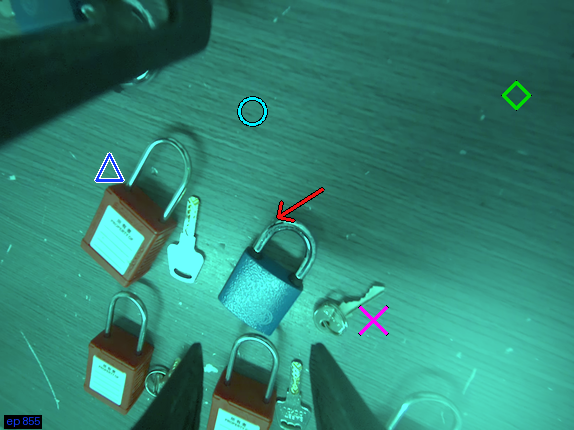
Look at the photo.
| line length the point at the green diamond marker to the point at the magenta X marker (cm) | 11.5 |
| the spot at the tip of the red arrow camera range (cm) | 13.5 |
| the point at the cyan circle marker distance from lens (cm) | 12.3 |
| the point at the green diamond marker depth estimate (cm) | 11.0 |
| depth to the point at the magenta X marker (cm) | 14.0 |
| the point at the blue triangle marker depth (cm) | 14.1 |
